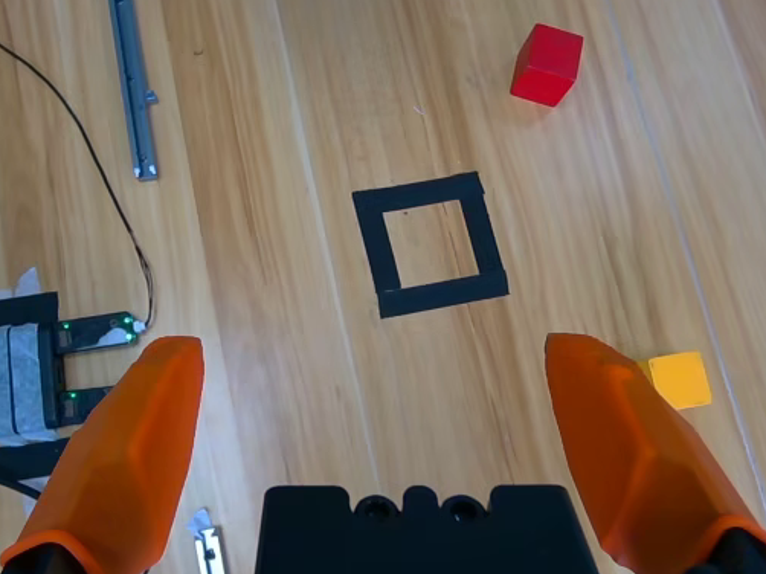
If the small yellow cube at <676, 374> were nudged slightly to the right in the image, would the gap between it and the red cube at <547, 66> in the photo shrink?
No.
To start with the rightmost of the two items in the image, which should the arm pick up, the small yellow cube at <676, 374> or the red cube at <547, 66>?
The small yellow cube.
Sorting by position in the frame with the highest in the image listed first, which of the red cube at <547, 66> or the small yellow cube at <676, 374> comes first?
The red cube.
